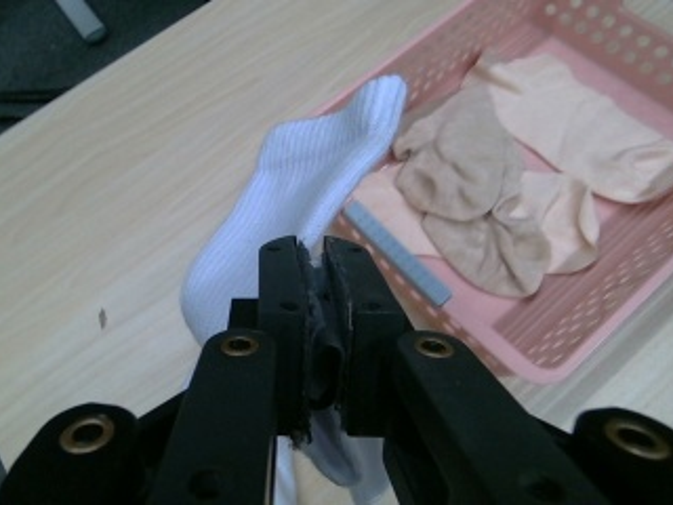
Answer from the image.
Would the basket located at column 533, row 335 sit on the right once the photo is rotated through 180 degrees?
no
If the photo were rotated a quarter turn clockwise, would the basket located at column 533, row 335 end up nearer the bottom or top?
bottom
